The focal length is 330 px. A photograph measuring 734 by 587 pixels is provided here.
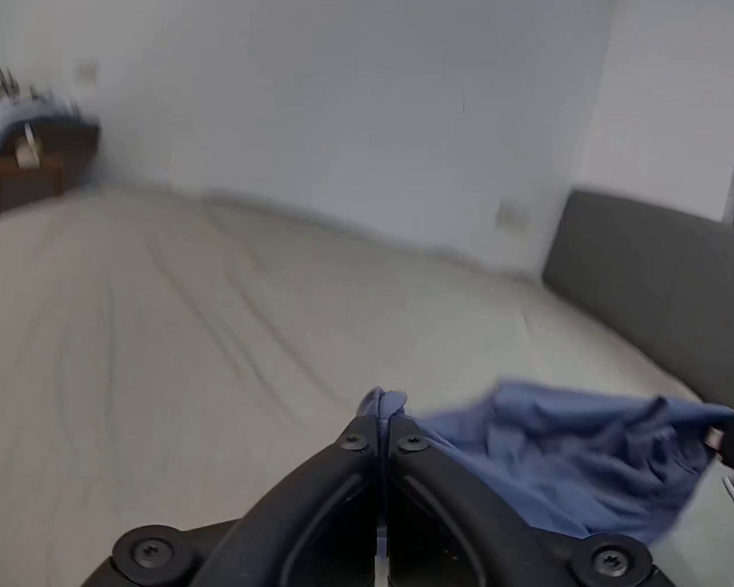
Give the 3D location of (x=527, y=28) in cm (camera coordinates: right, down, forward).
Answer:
(71.7, -120.1, 105.5)

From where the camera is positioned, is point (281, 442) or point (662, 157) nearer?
point (281, 442)

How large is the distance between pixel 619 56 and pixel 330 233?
166.7 cm

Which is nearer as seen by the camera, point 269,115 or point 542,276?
point 269,115

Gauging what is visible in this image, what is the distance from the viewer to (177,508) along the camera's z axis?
219 mm

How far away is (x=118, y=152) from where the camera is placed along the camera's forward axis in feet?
3.85

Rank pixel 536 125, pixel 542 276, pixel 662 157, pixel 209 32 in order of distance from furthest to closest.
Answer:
1. pixel 542 276
2. pixel 536 125
3. pixel 209 32
4. pixel 662 157

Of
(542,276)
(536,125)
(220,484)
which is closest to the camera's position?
(220,484)

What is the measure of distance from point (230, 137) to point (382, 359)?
1176 mm

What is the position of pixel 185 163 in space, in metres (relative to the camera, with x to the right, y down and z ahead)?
(-0.801, -0.553, 1.236)

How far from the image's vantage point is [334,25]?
1046mm

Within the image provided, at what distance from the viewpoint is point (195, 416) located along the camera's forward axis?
0.32 meters

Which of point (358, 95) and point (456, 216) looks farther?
point (456, 216)

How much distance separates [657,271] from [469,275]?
699 millimetres

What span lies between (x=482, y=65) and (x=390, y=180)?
0.67m

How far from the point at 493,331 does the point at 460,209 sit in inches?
31.25

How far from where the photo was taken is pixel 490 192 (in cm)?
136.9

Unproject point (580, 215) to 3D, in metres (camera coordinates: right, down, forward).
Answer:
(0.954, -0.340, 1.249)

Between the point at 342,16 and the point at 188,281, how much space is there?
121.1 centimetres

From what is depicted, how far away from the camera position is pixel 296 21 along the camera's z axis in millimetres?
1025

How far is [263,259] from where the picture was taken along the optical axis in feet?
2.60

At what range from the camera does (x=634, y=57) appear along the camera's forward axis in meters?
0.91

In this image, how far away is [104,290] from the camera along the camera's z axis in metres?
0.46
